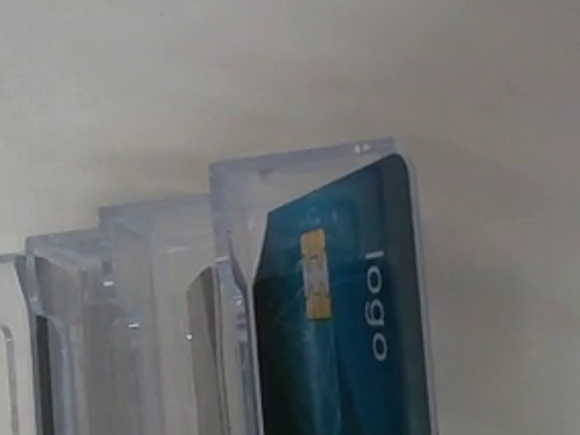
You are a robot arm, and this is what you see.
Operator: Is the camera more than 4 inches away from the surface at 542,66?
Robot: Yep.
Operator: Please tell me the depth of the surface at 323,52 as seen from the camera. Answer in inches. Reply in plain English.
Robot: The distance between the camera and the surface at 323,52 comes out to 7.8 inches.
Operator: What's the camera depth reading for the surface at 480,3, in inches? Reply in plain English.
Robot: The camera is separated from the surface at 480,3 by 7.5 inches.
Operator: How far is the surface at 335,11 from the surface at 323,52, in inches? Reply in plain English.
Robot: Taking depth into account, the surface at 335,11 and the surface at 323,52 are 0.4 inches apart.
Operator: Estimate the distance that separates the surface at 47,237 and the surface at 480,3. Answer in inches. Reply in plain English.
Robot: From the surface at 47,237 to the surface at 480,3 it is 4.8 inches.
